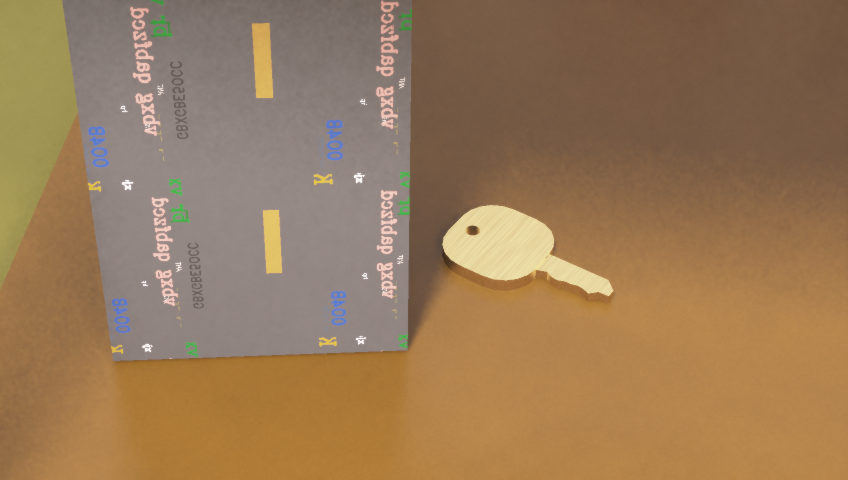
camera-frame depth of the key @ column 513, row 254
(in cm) 48.2
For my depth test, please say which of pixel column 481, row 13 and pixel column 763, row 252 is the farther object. pixel column 481, row 13
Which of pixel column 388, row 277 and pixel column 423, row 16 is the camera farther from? pixel column 423, row 16
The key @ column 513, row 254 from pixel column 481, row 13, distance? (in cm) 11.6
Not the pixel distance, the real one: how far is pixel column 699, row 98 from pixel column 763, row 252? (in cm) 6.8
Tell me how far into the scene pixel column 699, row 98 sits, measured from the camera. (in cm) 54.0
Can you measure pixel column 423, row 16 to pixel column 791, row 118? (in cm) 11.8
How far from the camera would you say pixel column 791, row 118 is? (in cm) 53.4
